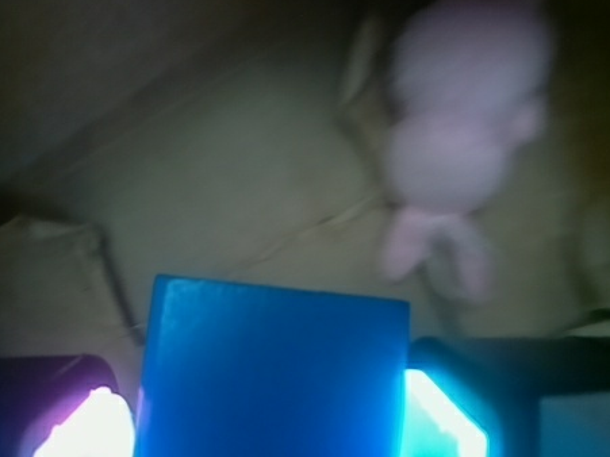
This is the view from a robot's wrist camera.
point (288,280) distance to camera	6.8 in.
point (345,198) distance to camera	7.0 in.
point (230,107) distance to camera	6.6 in.
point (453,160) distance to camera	5.7 in.
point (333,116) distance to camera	7.0 in.
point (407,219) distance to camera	6.5 in.
